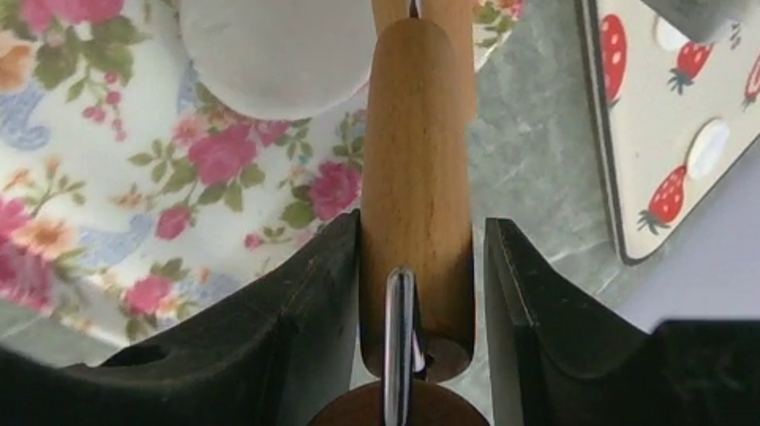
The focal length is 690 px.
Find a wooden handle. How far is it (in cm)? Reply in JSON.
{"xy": [413, 196], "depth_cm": 13.6}
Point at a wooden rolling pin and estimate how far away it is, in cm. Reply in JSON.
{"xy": [422, 85], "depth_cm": 15.4}
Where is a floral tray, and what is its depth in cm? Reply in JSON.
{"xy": [3, 133], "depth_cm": 19.7}
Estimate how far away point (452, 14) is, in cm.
18.4
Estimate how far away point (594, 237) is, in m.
0.512
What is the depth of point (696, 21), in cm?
15.1
